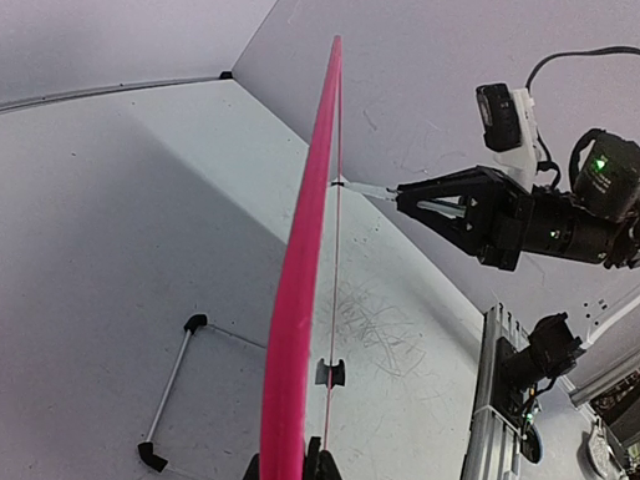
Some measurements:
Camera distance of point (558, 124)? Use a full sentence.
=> The scene depth at point (558, 124) is 26 inches.
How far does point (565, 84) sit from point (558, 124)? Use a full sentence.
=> Going straight from point (558, 124) to point (565, 84) covers 3 inches.
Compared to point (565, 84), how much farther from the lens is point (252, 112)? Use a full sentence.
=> The offset in depth of point (252, 112) relative to point (565, 84) is 6 inches.
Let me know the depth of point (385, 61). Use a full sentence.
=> Point (385, 61) lies at roughly 29 inches from the camera.
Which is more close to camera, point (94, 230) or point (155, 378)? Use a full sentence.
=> In the comparison between point (94, 230) and point (155, 378), the closer to the camera is point (155, 378).
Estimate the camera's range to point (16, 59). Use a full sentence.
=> The distance between the camera and point (16, 59) comes out to 15 inches.
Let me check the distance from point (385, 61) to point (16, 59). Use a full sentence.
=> Between point (385, 61) and point (16, 59), the distance is 24 inches.
